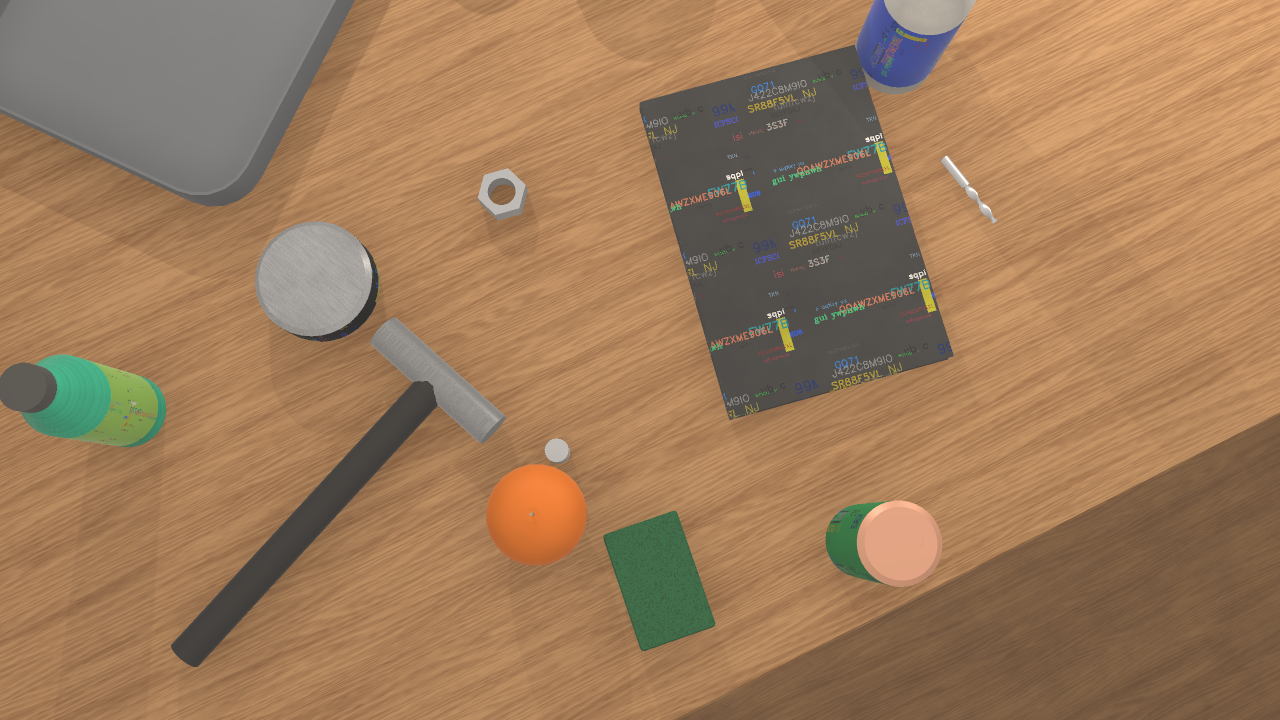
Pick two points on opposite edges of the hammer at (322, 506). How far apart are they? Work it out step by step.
True span: about 27.5 cm
Opposite edges: (184, 660), (449, 366)
Apparent span = sqrt((449 - 184)^2 + (660 - 366)^2) = 396 px
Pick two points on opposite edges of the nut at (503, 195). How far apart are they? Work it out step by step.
True span: about 4.0 cm
Opposite edges: (484, 175), (521, 213)
Apparent span = sqrt((521 - 484)^2 + (213 - 175)^2) = 53 px
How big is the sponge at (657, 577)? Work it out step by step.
True span: about 8.5 cm
Opposite edges: (639, 523), (678, 638)
Apparent span = sqrt((678 - 639)^2 + (638 - 523)^2) = 121 px
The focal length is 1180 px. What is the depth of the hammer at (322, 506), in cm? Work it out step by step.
Distance = focal length * true span / apparent span = 1180 * 27.5 / 396 = 81.9 cm
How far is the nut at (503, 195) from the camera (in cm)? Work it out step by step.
Distance = focal length * true span / apparent span = 1180 * 4.0 / 53 = 89.1 cm
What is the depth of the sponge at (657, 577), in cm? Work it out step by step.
Distance = focal length * true span / apparent span = 1180 * 8.5 / 121 = 82.9 cm
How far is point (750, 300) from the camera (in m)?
0.868
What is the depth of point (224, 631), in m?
0.832
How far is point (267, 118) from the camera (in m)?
0.902
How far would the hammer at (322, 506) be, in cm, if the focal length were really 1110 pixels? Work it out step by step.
Distance = focal length * true span / apparent span = 1110 * 27.5 / 396 = 77.1 cm
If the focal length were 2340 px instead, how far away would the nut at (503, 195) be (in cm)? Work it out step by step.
Distance = focal length * true span / apparent span = 2340 * 4.0 / 53 = 176.6 cm
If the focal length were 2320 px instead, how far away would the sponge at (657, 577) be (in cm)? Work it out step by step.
Distance = focal length * true span / apparent span = 2320 * 8.5 / 121 = 163.0 cm
